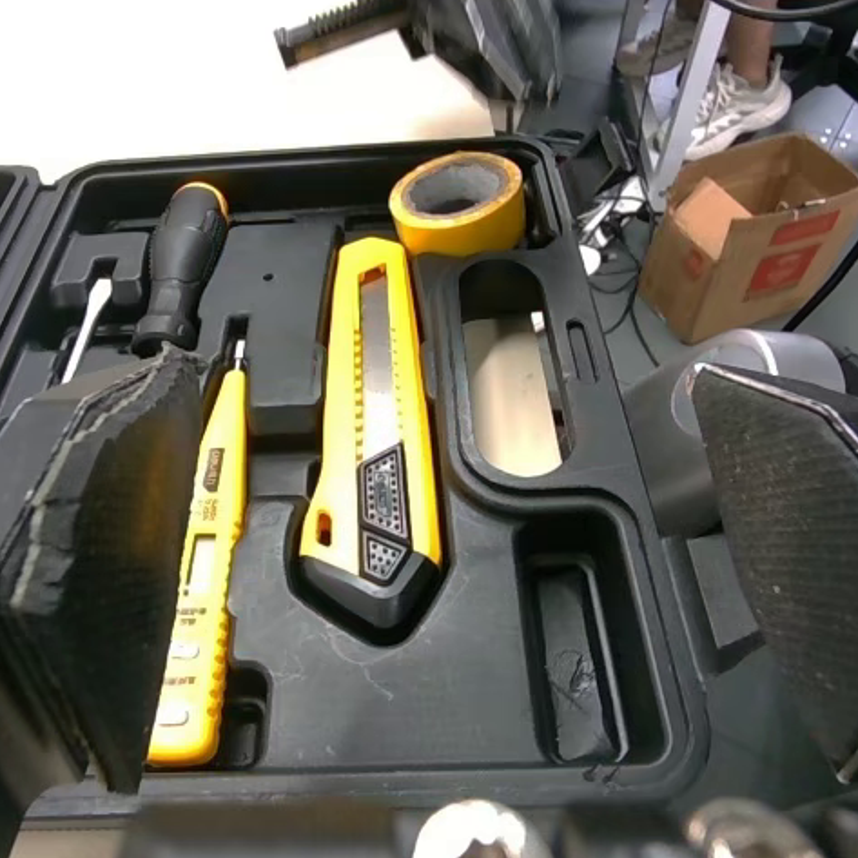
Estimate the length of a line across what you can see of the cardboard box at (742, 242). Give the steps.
Actual size ≈ 47.0 cm
Edge pixels: (679, 337), (810, 140)
Apparent size = √((810 - 679)² + (337 - 140)²) = 237 px
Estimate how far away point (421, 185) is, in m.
0.252
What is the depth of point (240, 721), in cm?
16.2
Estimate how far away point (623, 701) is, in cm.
15.7
